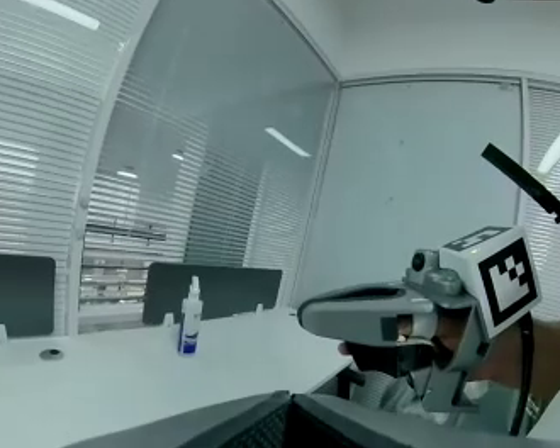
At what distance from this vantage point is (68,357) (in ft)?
1.721

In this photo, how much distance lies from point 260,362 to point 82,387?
552 mm

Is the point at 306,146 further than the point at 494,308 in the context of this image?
Yes

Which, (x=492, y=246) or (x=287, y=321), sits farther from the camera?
(x=287, y=321)

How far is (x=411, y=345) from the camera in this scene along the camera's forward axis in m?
0.178

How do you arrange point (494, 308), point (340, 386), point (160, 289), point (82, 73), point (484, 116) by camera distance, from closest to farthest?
point (494, 308) → point (82, 73) → point (160, 289) → point (340, 386) → point (484, 116)

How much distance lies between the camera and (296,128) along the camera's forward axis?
4.807 ft

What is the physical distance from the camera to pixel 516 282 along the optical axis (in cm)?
14.3

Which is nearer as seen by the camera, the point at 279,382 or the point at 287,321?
the point at 279,382

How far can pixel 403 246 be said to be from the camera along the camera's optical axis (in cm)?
133.9

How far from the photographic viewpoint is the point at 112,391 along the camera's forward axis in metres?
0.465

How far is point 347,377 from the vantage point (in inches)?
39.61

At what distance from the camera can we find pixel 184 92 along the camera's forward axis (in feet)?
3.007

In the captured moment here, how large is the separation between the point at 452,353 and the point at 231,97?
1.189m

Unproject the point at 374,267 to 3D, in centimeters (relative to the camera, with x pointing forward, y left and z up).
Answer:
(140.8, -54.6, -24.1)

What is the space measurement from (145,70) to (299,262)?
1.308 meters

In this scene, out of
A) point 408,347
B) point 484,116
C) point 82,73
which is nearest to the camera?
point 408,347

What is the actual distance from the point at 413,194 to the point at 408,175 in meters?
0.118

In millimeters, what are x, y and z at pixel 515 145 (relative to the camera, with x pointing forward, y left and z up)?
(1088, -1250, 482)

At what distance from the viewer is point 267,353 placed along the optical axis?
34.21 inches

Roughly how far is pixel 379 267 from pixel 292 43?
1.376 m

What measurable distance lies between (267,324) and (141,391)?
0.736 metres

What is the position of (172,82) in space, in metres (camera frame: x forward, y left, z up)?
(0.873, 0.390, 0.529)
